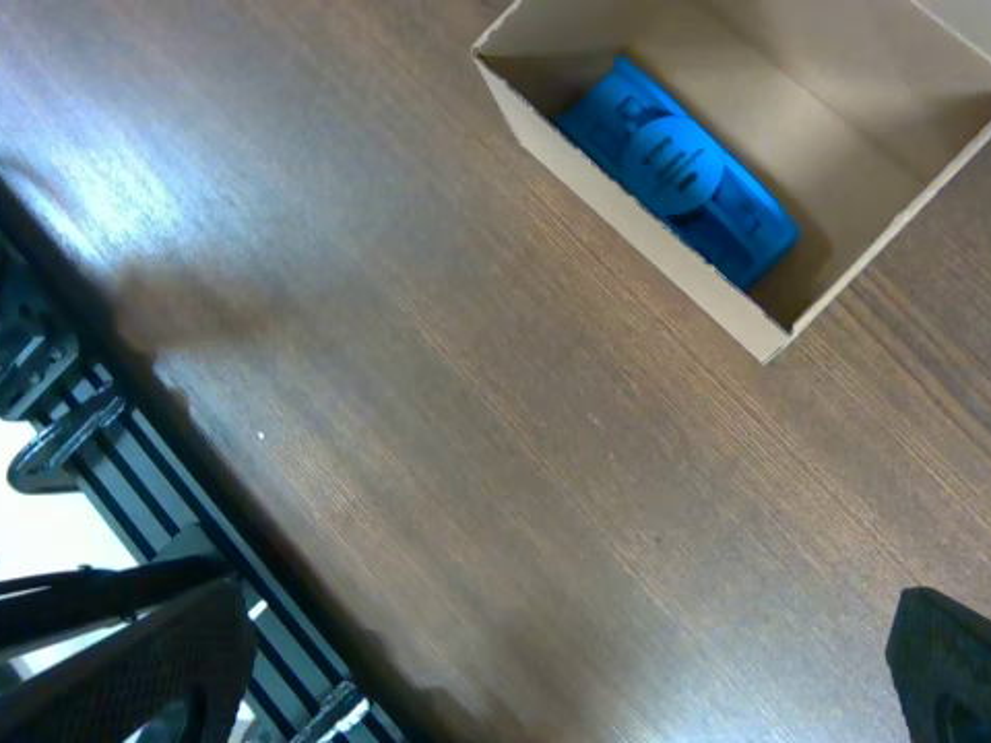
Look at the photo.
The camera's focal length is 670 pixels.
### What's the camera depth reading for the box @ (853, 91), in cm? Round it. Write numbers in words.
Thirty-five centimetres.

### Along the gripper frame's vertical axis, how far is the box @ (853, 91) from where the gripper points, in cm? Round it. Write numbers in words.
Six centimetres up.

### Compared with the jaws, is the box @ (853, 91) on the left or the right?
Right.

